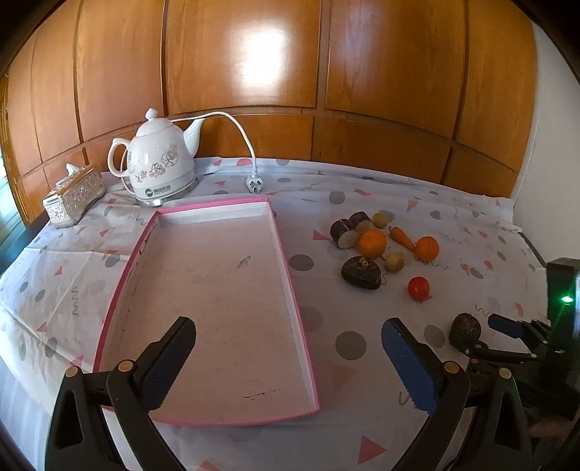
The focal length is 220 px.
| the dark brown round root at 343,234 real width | 42 millimeters |
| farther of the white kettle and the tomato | the white kettle |
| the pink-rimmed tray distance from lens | 262 millimeters |
